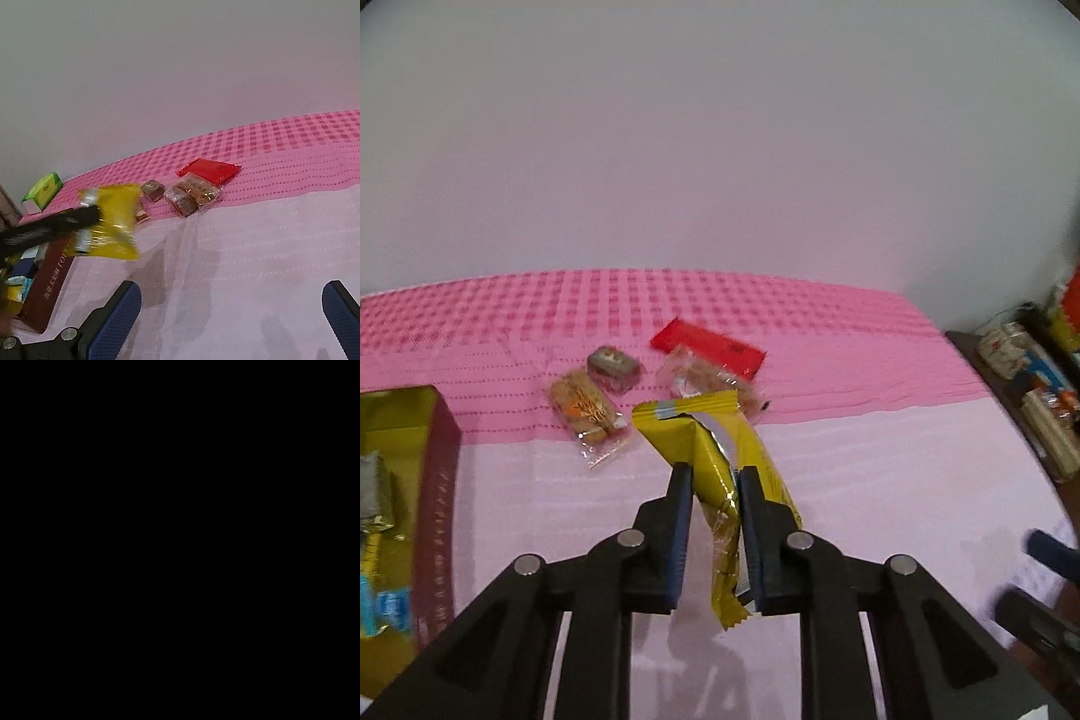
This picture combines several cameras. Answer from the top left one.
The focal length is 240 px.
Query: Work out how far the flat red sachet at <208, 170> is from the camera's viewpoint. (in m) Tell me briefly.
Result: Approximately 0.412 meters.
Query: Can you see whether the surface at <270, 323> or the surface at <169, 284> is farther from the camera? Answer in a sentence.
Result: The surface at <169, 284> is further.
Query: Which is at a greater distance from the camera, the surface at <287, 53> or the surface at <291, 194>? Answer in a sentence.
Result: I'd go with the surface at <287, 53>.
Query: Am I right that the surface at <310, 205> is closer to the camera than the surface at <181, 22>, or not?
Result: Yes.
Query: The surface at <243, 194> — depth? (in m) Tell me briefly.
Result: Around 0.338 meters.
